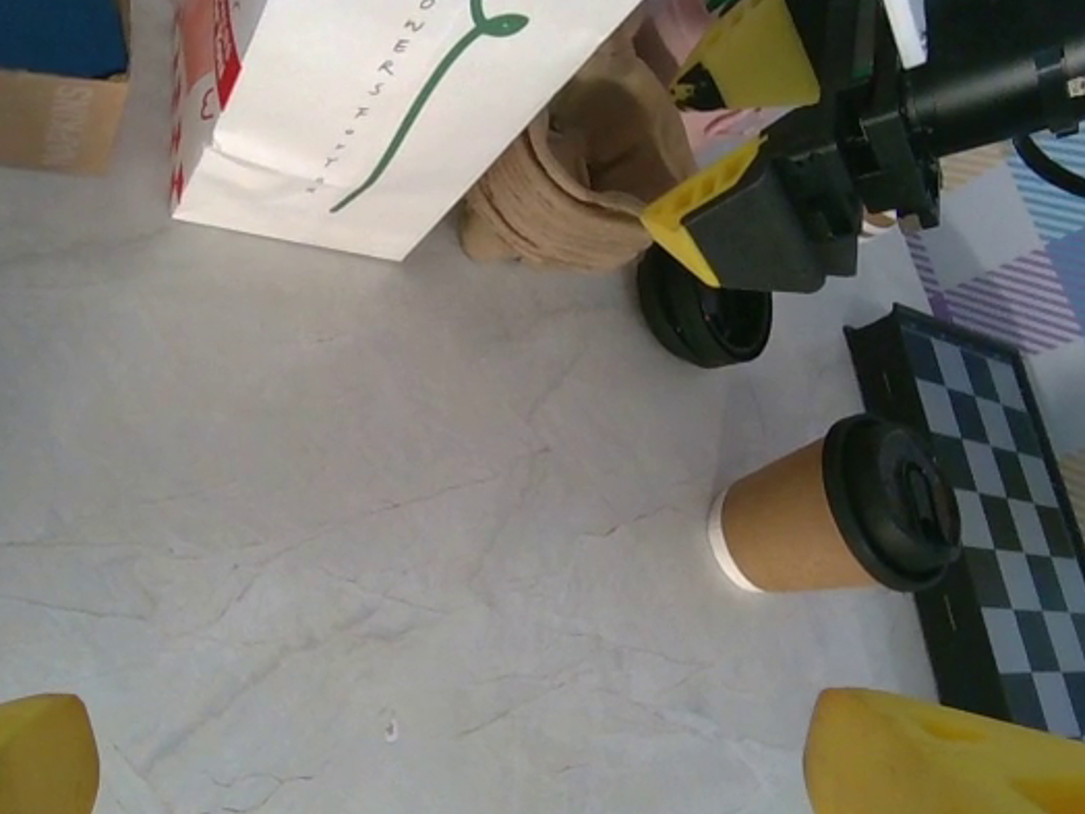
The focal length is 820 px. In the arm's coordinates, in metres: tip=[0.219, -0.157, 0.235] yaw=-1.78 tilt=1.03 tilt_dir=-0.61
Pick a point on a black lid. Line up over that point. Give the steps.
Black lid: pixel (889, 491)
Where the gripper would land: (77, 790)
Error right in the picture ≈ 0.310 m
Error up in the picture ≈ 0.125 m
Picture right, in the arm's axes = (cos(yaw), sin(yaw)) = (cos(-1.78), sin(-1.78)) = (-0.208, -0.978)
Picture up, in the arm's axes = (-sin(yaw), cos(yaw)) = (0.978, -0.208)
Move = error right × picture right + error up × picture up = 0.310 × (-0.208, -0.978) + 0.125 × (0.978, -0.208) = (0.058, -0.329) m
Target = tip + move = (0.219, -0.157) + (0.058, -0.329) = (0.277, -0.486) m
Length of the move = √(0.058² + (-0.329)²) = 0.334 m
Already lined up (within 0.02 m)? 0.334 ≥ 0.02, so no
